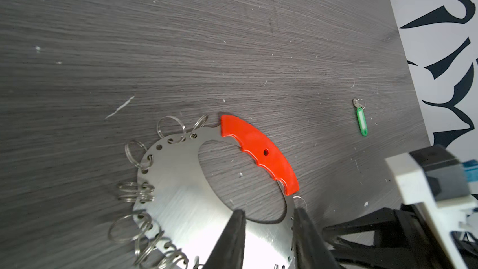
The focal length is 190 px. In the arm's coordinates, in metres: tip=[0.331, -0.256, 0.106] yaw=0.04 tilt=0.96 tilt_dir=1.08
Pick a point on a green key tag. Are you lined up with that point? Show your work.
Green key tag: at (361, 121)
Spot straight below the gripper: (206, 203)
Error right in the picture ≈ 0.262 m
Error up in the picture ≈ 0.108 m
Picture right, in the arm's axes = (cos(yaw), sin(yaw)) = (cos(0.04), sin(0.04)) = (0.999, 0.040)
Picture up, in the arm's axes = (-sin(yaw), cos(yaw)) = (-0.040, 0.999)
Move = error right × picture right + error up × picture up = 0.262 × (0.999, 0.040) + 0.108 × (-0.040, 0.999) = (0.257, 0.118) m
New position = tip + move = (0.331, -0.256) + (0.257, 0.118) = (0.588, -0.138) m
Distance to move = √(0.257² + 0.118²) = 0.283 m
Lined up (within 0.02 m)? 0.283 ≥ 0.02, so no
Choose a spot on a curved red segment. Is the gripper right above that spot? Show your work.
Curved red segment: at (256, 144)
Spot straight below the gripper: (206, 203)
Error right in the picture ≈ 0.047 m
Error up in the picture ≈ 0.051 m
Picture right, in the arm's axes = (cos(yaw), sin(yaw)) = (cos(0.04), sin(0.04)) = (0.999, 0.040)
Picture up, in the arm's axes = (-sin(yaw), cos(yaw)) = (-0.040, 0.999)
Move = error right × picture right + error up × picture up = 0.047 × (0.999, 0.040) + 0.051 × (-0.040, 0.999) = (0.045, 0.053) m
New position = tip + move = (0.331, -0.256) + (0.045, 0.053) = (0.376, -0.203) m
Distance to move = √(0.045² + 0.053²) = 0.070 m
Lined up (within 0.02 m)? 0.070 ≥ 0.02, so no
